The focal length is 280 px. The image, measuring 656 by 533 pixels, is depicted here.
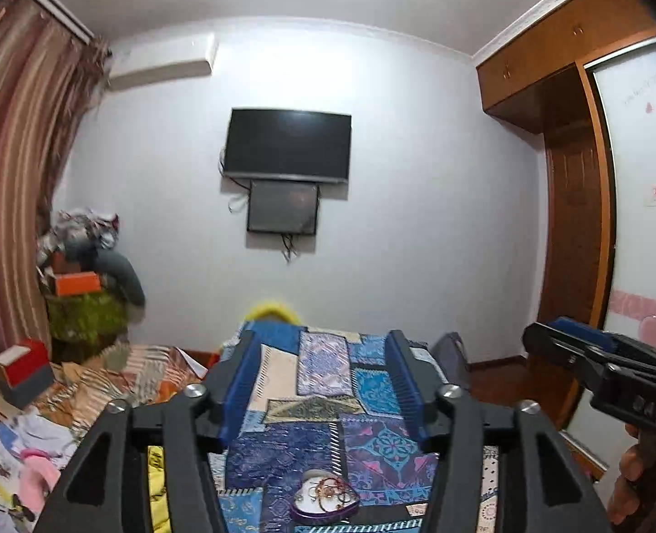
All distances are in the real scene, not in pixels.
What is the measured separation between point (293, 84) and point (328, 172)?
656 mm

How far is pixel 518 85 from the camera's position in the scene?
1.229 metres

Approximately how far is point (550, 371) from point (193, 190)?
2812 millimetres

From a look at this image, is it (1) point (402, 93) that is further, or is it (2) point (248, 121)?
(1) point (402, 93)

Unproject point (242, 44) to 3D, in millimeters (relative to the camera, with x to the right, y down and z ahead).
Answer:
(-581, -1528, 1407)

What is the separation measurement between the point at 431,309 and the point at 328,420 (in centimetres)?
145.0

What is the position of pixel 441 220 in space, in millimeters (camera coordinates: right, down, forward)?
(746, -302, 1720)

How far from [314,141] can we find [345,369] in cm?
123.3

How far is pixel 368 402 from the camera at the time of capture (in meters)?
0.710

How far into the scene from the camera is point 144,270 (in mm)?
1507

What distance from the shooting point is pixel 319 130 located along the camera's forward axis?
4.886 ft

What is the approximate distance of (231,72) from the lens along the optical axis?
1.431 m

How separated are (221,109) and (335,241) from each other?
1.115 m

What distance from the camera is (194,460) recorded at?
5.6 centimetres

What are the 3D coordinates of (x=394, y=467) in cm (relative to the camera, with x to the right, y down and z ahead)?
(11.9, 35.6, 39.2)

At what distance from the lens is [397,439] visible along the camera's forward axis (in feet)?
1.512

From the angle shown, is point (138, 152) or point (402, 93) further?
point (402, 93)

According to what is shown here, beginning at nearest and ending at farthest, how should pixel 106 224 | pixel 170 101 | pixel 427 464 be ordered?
pixel 427 464
pixel 106 224
pixel 170 101

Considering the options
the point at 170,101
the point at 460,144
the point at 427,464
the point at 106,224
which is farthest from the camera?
the point at 460,144

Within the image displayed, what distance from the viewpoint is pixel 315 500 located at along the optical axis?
0.973ft

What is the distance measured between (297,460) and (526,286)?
227.7 centimetres

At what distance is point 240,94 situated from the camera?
1.463 m

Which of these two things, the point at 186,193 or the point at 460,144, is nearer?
the point at 186,193
